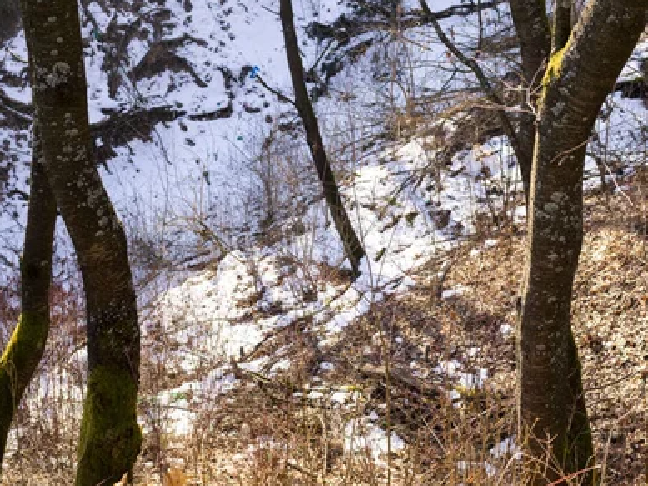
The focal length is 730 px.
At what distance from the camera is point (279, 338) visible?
7905mm

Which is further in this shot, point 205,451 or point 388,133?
point 388,133

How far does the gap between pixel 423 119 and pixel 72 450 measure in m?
5.41

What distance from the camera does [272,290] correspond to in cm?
923

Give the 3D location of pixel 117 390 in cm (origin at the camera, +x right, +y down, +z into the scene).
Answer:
(-88, 63, 315)

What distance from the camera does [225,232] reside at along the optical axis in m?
11.0

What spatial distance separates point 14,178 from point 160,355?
22.5 ft

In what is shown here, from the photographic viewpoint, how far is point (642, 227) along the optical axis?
6436 millimetres

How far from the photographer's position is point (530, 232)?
3.00 m

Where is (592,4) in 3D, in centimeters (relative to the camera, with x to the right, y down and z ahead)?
(93, -83, 247)

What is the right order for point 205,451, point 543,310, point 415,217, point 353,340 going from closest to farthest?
point 543,310 < point 205,451 < point 353,340 < point 415,217

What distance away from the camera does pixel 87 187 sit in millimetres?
3010

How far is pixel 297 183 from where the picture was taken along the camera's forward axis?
997 centimetres

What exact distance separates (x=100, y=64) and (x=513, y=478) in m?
12.6

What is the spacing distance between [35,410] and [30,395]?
0.74 m

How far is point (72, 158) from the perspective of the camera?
2977mm

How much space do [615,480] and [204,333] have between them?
4690 millimetres

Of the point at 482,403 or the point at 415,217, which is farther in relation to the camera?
the point at 415,217

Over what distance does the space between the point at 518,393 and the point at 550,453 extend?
0.98 ft

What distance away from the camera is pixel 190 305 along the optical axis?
899 cm

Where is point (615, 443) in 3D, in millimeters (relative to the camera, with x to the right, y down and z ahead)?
(1901, 1308, 4723)

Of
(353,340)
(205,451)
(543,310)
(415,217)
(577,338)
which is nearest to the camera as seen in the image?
(543,310)
